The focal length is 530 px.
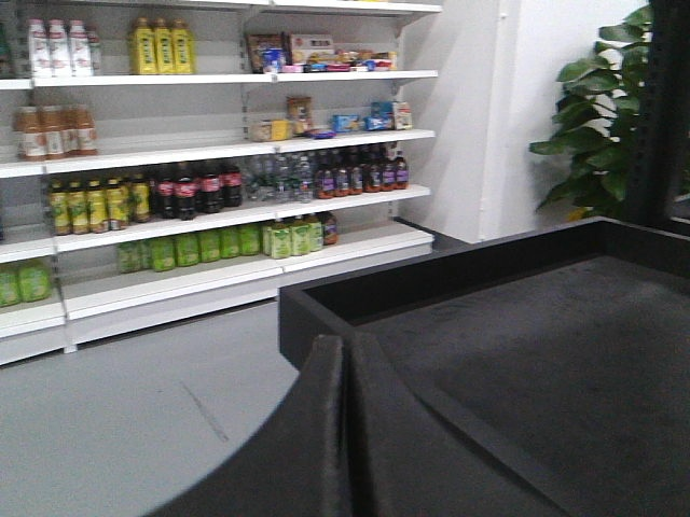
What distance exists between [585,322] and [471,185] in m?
2.167

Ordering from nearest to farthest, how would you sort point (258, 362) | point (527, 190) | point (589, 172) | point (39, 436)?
point (39, 436), point (258, 362), point (589, 172), point (527, 190)

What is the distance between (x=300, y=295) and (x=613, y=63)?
7.978 ft

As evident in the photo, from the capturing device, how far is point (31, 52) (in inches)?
75.93

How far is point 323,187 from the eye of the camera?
2672 mm

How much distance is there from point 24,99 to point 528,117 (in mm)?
2248

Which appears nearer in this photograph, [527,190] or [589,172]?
[589,172]

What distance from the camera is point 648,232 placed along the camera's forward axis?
1013mm

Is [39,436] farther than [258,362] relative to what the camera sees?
No

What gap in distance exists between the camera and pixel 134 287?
7.607ft

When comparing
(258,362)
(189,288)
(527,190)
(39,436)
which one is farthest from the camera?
(527,190)

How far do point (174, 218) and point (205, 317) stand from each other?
0.464m

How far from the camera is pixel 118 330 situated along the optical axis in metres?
2.191

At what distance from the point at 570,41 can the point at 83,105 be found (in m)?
2.261

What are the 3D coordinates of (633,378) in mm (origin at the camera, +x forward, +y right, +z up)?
(628, 341, -160)

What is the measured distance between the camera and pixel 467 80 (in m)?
2.770

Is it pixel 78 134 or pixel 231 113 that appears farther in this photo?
pixel 231 113

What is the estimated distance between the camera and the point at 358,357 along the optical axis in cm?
10.4

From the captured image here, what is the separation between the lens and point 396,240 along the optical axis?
290.5cm

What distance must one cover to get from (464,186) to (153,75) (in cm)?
166.0

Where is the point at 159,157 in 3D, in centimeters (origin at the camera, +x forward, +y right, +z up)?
(220.5, -75.0, 34.8)

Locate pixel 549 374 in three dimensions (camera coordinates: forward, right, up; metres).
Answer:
(0.646, 0.250, -0.160)

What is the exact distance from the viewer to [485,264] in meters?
0.923
